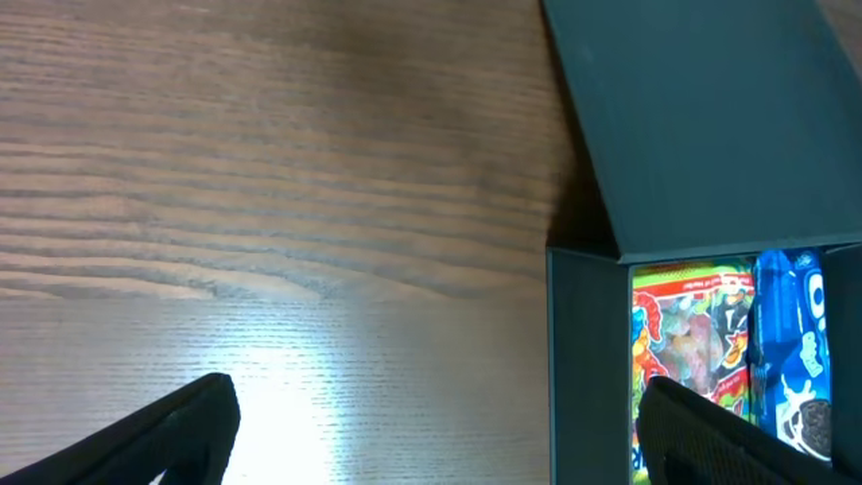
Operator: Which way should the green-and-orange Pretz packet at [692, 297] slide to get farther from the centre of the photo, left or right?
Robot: right
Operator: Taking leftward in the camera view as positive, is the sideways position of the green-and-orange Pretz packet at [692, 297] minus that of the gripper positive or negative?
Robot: negative
